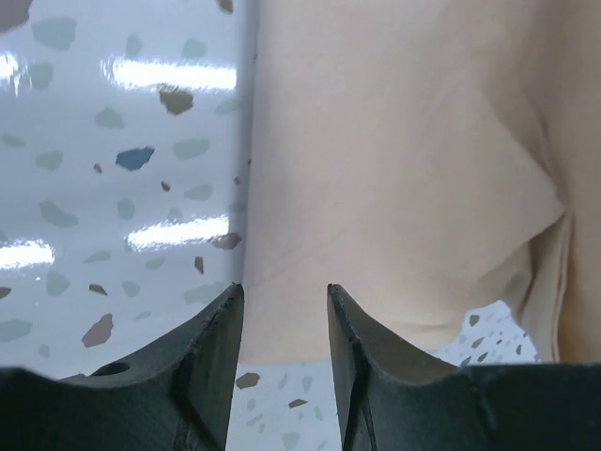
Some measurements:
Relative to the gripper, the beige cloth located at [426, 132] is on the right.
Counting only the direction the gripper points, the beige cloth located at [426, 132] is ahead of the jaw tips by 6 in.
